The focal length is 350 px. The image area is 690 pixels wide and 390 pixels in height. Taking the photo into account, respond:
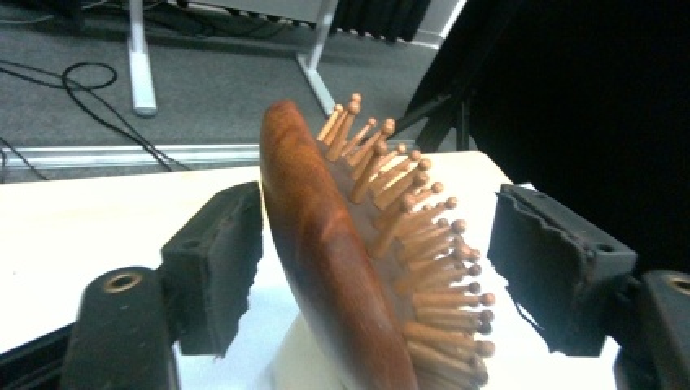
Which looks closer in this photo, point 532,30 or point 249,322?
point 249,322

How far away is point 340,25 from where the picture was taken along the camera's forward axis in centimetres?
213.2

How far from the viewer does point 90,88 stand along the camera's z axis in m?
1.229

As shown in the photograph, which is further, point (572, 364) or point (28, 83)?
point (28, 83)

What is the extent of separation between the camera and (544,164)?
1.176m

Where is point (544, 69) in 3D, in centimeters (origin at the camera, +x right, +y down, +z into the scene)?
(64.8, -41.2, 114.1)

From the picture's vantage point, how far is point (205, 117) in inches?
51.88

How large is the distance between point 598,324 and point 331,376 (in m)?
0.114

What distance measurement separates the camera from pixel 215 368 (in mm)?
234

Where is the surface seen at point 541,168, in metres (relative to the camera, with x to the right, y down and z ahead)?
(0.660, -0.092, 1.185)

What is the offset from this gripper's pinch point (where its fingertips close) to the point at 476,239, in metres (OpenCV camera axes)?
(0.144, 0.044, 0.300)

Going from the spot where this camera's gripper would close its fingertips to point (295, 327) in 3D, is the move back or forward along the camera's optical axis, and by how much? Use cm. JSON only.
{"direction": "forward", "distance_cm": 7.3}

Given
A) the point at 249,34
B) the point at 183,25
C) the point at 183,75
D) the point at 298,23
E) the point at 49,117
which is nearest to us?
the point at 49,117

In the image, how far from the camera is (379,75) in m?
2.018

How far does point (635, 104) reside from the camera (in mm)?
944

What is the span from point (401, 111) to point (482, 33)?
0.629m

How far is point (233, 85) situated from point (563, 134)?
126.3 centimetres

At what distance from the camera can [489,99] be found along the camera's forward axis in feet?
4.466

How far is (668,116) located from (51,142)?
5.592ft

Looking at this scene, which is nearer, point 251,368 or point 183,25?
point 251,368

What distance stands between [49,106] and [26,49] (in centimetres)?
31.5

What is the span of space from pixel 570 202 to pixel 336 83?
3.868 ft

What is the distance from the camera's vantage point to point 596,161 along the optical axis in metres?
1.036

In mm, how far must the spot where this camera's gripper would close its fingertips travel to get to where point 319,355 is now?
84

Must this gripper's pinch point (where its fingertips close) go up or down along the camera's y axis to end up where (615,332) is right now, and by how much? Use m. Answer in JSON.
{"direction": "down", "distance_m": 0.020}

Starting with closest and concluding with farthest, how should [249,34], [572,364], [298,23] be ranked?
[572,364]
[249,34]
[298,23]

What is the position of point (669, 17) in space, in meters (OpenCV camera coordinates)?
(0.805, -0.443, 0.874)
